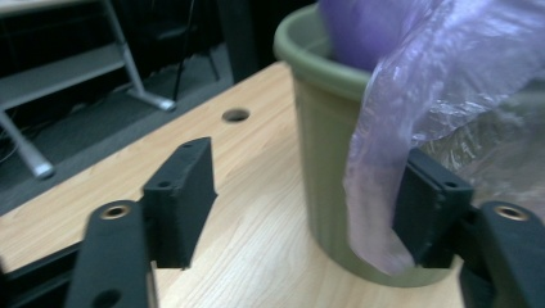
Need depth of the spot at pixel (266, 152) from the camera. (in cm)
41.0 centimetres
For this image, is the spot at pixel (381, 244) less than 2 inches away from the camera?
No
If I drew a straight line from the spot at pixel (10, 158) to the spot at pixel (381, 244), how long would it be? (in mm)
2044 millimetres
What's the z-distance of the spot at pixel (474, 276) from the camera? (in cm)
6.6 centimetres
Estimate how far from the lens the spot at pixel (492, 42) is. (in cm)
8.4 centimetres
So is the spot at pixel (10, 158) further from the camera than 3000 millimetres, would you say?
No
